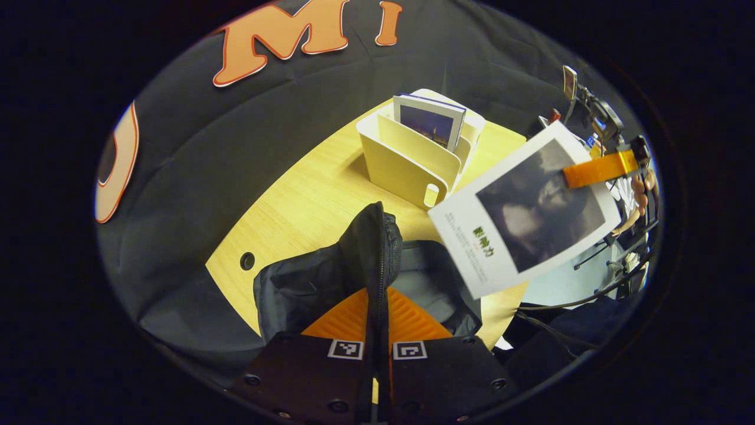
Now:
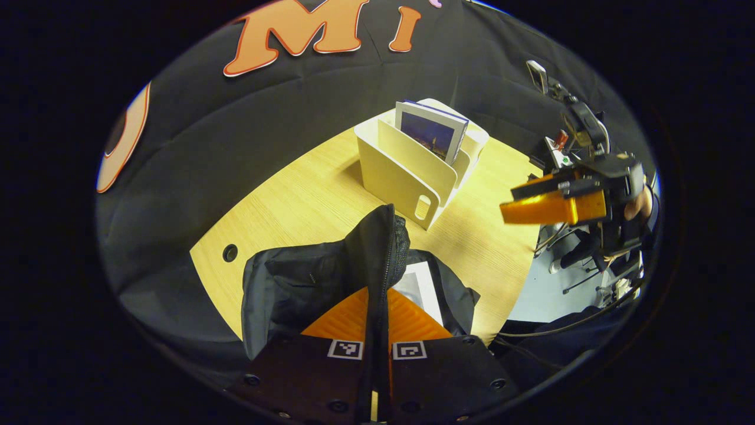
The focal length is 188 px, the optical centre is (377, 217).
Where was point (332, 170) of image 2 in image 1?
[337, 167]
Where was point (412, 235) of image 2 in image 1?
[422, 224]
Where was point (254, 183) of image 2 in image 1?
[260, 188]
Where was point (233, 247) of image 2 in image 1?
[250, 254]
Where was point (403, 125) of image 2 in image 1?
[402, 118]
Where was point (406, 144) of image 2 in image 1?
[408, 136]
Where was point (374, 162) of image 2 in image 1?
[379, 156]
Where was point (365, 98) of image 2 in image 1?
[358, 94]
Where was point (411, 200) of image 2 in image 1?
[419, 189]
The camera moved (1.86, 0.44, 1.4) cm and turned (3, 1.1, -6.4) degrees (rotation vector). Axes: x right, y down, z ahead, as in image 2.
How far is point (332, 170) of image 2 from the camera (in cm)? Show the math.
In image 1: (337, 167)
Lens distortion: too large to triangulate
Depth ≈ 55.0 cm
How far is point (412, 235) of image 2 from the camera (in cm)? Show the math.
In image 1: (422, 224)
Lens distortion: small
With the camera's turn undone = (422, 224) rotated by (-3, -1.1, 6.4) degrees = (417, 239)
Shift in x = 417 − 412 = 5 px, too small to triangulate
Depth ≈ 42.8 cm
